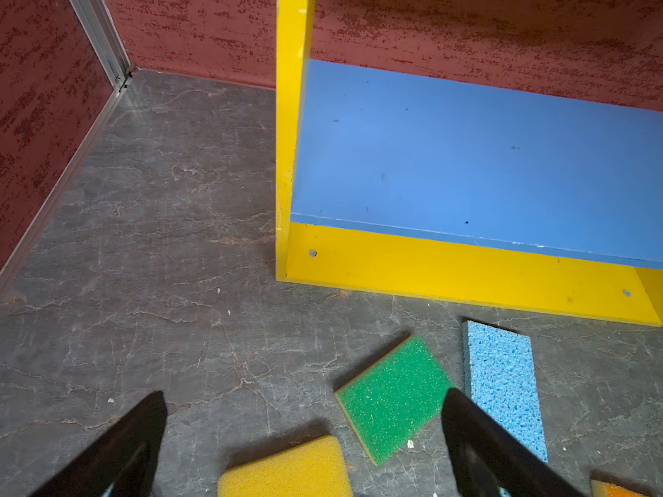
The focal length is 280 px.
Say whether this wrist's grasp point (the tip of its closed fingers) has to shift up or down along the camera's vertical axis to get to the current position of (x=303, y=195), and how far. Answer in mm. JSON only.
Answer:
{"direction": "up", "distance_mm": 92}

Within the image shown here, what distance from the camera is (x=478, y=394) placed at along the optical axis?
12.62 inches

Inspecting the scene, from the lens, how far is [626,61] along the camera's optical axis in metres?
0.488

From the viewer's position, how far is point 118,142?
39.6 centimetres

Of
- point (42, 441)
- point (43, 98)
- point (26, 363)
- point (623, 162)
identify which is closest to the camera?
point (42, 441)

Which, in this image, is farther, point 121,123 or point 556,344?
point 121,123

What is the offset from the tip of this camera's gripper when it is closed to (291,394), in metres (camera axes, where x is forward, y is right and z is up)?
(0.203, -0.034, -0.095)

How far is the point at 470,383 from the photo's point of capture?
0.326 m

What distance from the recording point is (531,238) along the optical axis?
0.255m

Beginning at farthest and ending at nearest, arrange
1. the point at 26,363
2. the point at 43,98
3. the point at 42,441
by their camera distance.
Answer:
the point at 43,98 > the point at 26,363 > the point at 42,441

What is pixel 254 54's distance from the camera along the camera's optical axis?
48.4cm

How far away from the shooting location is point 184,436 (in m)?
0.261

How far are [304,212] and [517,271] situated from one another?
326 mm

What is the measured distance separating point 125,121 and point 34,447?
0.410 metres

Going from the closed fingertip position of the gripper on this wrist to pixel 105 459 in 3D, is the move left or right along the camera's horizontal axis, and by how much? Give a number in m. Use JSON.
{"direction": "left", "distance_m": 0.044}

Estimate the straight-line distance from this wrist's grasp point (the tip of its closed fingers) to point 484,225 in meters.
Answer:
0.222

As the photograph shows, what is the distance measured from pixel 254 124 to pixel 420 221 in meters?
0.344

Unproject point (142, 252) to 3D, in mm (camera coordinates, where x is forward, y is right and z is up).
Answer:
(331, -239, -5)

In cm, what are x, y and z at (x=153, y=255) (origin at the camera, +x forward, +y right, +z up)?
(33.2, -22.6, -0.8)

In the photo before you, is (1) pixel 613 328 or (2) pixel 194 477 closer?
(2) pixel 194 477

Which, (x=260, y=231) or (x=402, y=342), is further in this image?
(x=260, y=231)

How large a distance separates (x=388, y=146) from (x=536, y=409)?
0.999 feet

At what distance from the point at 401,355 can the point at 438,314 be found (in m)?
0.083

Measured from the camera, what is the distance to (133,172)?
37.9 centimetres

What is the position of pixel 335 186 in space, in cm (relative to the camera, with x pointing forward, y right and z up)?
(24.5, 0.2, 5.1)

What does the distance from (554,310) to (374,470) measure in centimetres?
29.2

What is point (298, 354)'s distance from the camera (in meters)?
0.316
